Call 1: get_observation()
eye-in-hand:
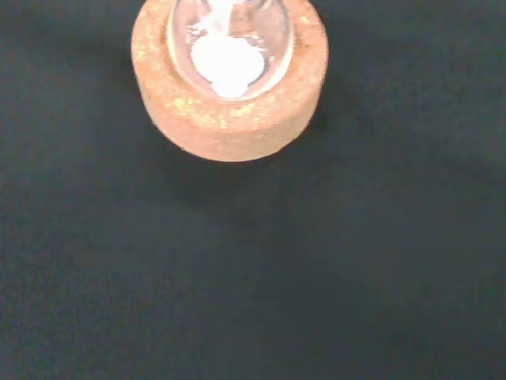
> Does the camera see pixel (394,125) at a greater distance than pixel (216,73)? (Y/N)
Y
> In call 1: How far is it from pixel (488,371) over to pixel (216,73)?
Just about 15.4 centimeters.
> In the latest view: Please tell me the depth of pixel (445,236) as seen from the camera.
26.0 centimeters.
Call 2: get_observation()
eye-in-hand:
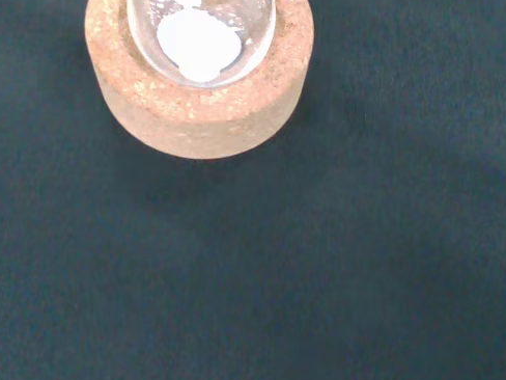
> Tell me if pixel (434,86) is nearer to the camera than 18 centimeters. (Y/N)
N
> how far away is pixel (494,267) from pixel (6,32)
Roughly 20.4 centimeters.
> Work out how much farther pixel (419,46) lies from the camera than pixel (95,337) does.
It's 5.1 centimeters deeper.
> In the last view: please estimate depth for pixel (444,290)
Somewhere near 22.3 centimeters.
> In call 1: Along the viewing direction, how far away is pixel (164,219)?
Roughly 25.9 centimeters from the viewpoint.
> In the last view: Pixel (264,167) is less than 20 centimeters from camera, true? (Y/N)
N
